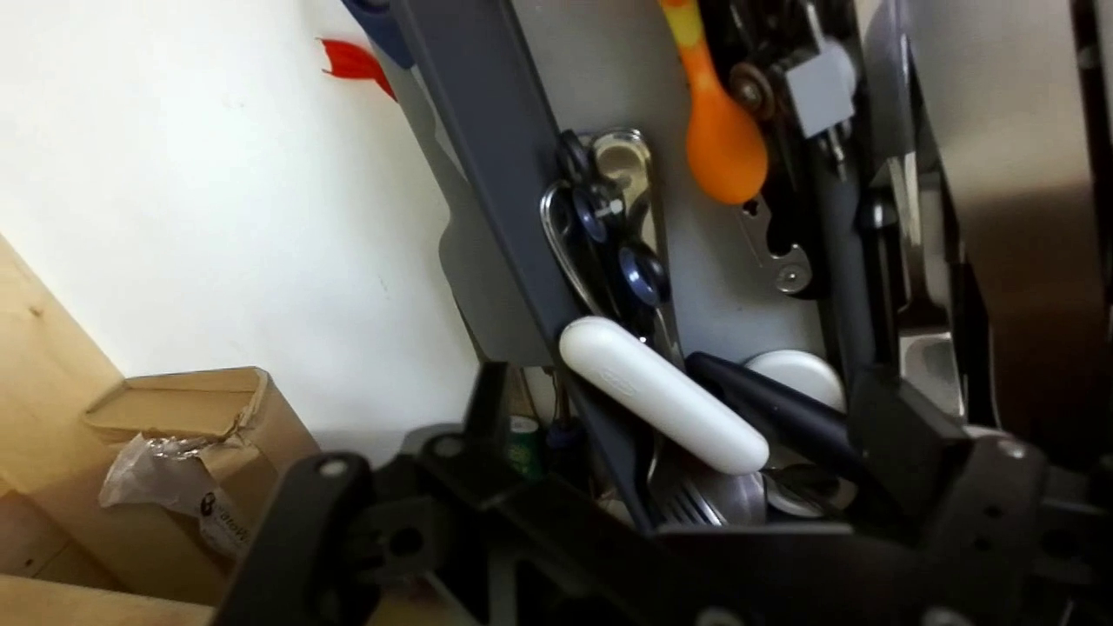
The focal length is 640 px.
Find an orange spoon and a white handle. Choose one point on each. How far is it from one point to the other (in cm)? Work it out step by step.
Orange spoon: at (728, 157), depth ≈ 20.6 cm
White handle: at (604, 355), depth ≈ 25.1 cm
Difference in the image plane ≈ 7.6 cm
Depth difference = 25.1 - 20.6 = 4.5 cm
Distance = √(difference in the image plane² + depth difference²) = √(7.6² + 4.5²) = 8.8 cm
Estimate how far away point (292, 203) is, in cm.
32.8
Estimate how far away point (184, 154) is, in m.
0.330
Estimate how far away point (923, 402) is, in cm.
13.3
